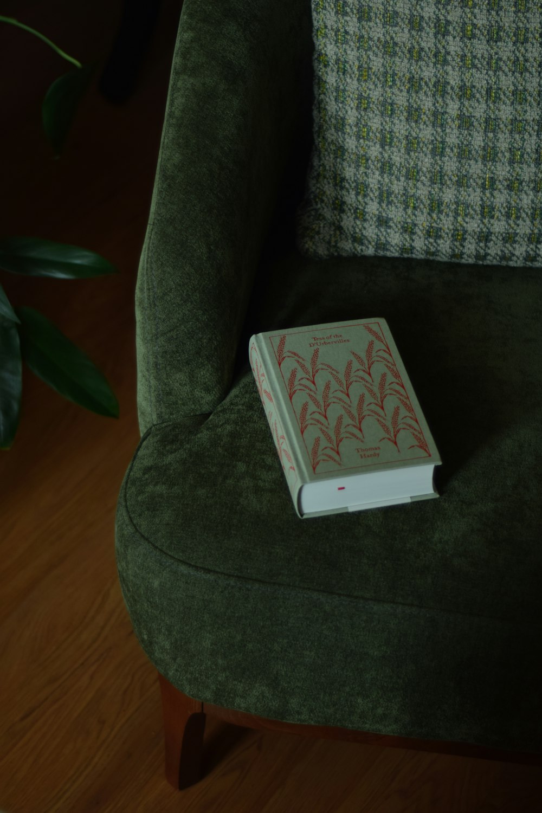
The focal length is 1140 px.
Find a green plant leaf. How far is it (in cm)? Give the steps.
Position in the image: (63, 364)
Edges: (15, 308), (115, 417)
Apparent span = √((115 - 15)² + (417 - 308)²) = 148 px
Real span ≈ 16.4 cm
Depth = focal length × real span / apparent span = 1140 × 16.4 / 148 = 126.3 cm
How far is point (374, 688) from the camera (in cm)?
106.2
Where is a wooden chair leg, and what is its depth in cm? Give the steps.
Position in the image: (182, 736)
Edges: (164, 677), (187, 787)
Apparent span = √((187 - 164)² + (787 - 677)²) = 112 px
Real span ≈ 11.9 cm
Depth = focal length × real span / apparent span = 1140 × 11.9 / 112 = 121.1 cm
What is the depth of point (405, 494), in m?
1.088
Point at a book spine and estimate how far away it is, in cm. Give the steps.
Position in the image: (276, 415)
Edges: (253, 336), (299, 515)
Apparent span = √((299 - 253)² + (515 - 336)²) = 185 px
Real span ≈ 18.0 cm
Depth = focal length × real span / apparent span = 1140 × 18.0 / 185 = 110.9 cm
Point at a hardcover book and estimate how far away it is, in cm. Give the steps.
Position in the image: (343, 416)
Edges: (292, 328), (393, 504)
Apparent span = √((393 - 292)² + (504 - 328)²) = 203 px
Real span ≈ 19.6 cm
Depth = focal length × real span / apparent span = 1140 × 19.6 / 203 = 110.1 cm
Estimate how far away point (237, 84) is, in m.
1.208
